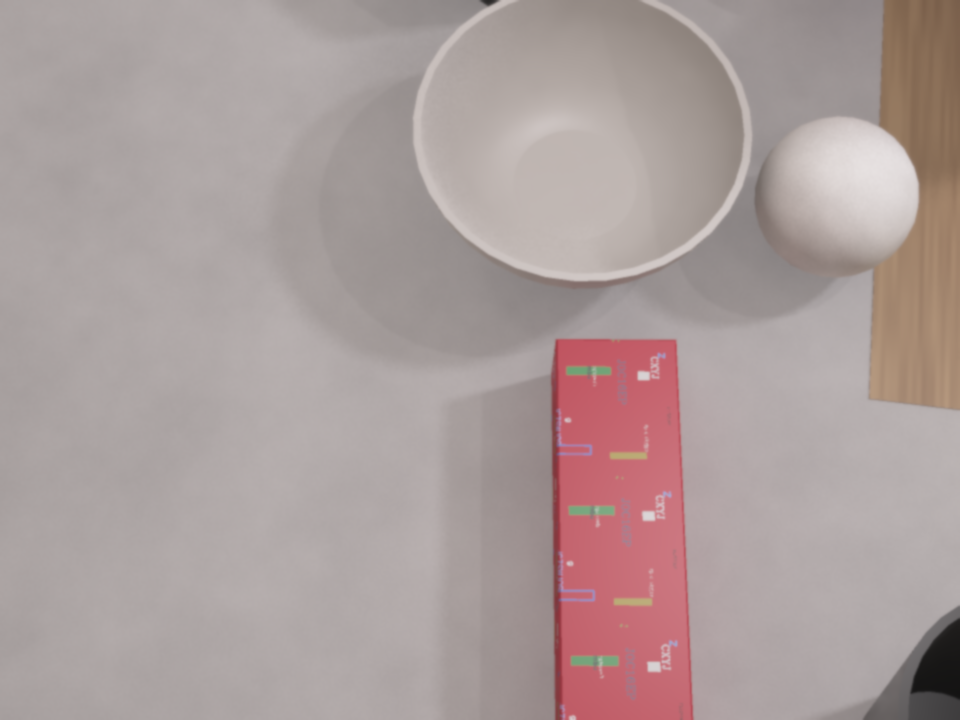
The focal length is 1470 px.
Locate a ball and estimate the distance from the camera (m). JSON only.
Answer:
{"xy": [836, 197], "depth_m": 0.547}

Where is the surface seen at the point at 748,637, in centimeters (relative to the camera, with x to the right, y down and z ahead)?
(10.0, 10.3, 54.7)

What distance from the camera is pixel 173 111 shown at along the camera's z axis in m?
0.628

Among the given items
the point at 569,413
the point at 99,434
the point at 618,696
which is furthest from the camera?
the point at 99,434

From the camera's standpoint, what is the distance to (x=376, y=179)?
61.6 centimetres

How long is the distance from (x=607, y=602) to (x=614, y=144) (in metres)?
0.204

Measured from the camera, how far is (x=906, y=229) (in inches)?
22.11

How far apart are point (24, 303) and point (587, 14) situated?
0.257 m

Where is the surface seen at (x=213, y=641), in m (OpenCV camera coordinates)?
(-0.099, 0.105, 0.546)

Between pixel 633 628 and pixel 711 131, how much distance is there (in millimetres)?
207

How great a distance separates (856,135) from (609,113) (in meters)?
0.111

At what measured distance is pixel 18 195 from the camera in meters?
0.613

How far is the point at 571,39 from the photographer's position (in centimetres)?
60.8

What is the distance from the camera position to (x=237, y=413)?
57.9cm

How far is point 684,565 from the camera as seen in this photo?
0.518m

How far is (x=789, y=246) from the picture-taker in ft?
1.854

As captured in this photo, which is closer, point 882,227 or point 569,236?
point 882,227

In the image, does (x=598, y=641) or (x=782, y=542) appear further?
(x=782, y=542)
